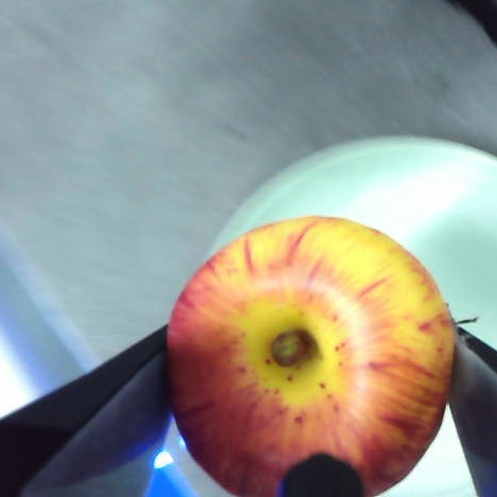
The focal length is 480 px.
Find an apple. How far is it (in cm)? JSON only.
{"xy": [312, 332], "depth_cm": 10.5}
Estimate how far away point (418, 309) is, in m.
0.105
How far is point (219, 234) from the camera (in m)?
0.276
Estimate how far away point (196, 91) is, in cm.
29.4
